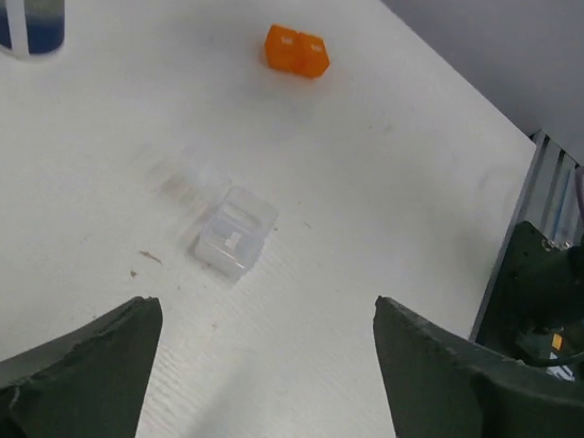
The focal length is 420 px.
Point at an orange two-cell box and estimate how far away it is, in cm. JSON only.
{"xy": [297, 52], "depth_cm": 38.7}
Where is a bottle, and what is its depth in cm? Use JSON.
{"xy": [25, 26], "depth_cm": 27.0}
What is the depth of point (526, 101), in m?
0.567
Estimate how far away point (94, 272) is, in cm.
25.3
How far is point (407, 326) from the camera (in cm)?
11.4
